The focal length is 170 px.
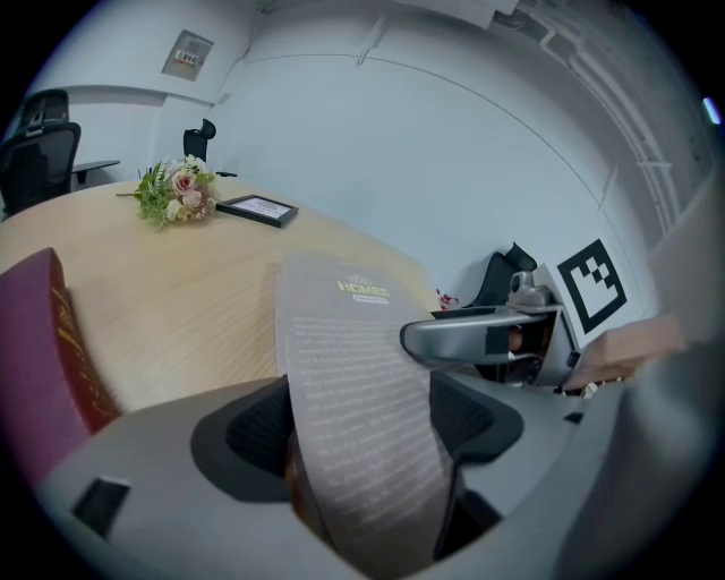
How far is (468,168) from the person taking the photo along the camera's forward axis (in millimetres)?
1008

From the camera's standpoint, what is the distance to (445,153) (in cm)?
100.8

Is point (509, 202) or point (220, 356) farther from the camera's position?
point (509, 202)

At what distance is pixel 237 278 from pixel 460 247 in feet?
4.929

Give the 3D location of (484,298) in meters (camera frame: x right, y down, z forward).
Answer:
(0.950, 0.054, 1.167)

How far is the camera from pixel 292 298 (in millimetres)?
110

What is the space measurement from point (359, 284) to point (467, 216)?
4.632 feet

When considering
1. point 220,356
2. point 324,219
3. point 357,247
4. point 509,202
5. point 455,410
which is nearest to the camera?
point 455,410

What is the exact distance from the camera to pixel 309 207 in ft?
2.033

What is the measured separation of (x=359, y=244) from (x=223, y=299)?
0.386 metres

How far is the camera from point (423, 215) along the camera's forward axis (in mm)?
1253

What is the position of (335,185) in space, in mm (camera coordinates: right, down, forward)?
(-228, -914, 1312)

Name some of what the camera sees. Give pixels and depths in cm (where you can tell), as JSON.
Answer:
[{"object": "cover", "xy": [341, 341], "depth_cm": 9.8}, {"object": "maroon book", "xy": [40, 341]}]

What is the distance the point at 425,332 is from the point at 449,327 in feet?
0.056

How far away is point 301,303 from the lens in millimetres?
109

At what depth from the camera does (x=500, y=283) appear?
112.7cm

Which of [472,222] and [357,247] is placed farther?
[472,222]

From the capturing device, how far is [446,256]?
133.6 centimetres
